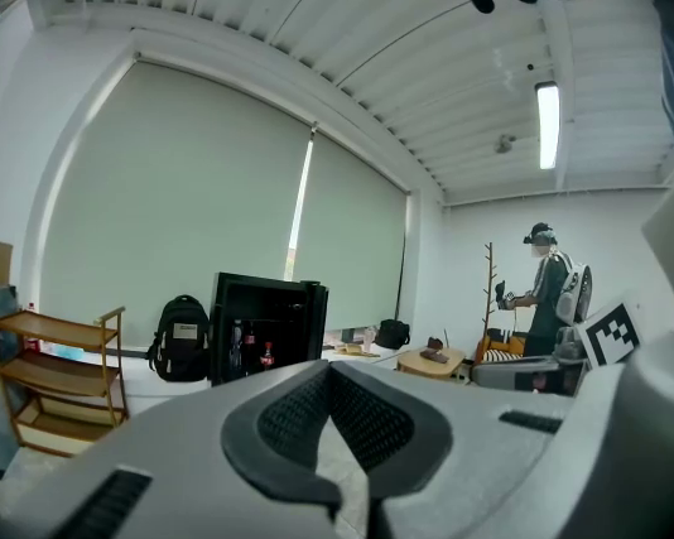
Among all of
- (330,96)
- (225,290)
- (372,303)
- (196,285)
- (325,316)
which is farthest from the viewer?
(372,303)

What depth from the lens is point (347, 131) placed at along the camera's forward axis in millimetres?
1777

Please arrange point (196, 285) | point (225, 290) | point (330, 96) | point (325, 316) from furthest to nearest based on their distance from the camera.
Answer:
point (330, 96) → point (196, 285) → point (325, 316) → point (225, 290)

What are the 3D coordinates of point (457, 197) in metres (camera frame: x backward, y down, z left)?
(-3.082, -1.325, -2.235)

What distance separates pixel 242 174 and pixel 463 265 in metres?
3.423

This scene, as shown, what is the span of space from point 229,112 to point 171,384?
193.2 cm

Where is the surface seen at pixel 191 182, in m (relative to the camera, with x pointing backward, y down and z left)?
(-0.995, -0.582, 0.959)

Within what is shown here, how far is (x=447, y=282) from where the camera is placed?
3.100m

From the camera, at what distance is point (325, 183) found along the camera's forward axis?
68.89 inches

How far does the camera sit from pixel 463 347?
8.908 feet

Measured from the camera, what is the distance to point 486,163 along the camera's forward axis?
2.110 metres

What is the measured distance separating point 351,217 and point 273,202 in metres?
0.878

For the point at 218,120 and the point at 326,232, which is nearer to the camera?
the point at 218,120

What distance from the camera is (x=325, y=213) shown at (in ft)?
5.745

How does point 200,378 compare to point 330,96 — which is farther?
point 330,96

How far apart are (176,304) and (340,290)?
1.389m

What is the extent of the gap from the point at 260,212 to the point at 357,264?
1140 mm

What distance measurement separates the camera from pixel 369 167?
221.8cm

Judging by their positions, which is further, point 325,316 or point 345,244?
point 345,244

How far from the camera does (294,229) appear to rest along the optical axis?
1545 millimetres

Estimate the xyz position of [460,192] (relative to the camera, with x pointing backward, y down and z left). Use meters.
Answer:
(-3.052, -1.418, -2.284)

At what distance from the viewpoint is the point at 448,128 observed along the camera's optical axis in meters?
1.733

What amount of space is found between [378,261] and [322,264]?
86.0cm
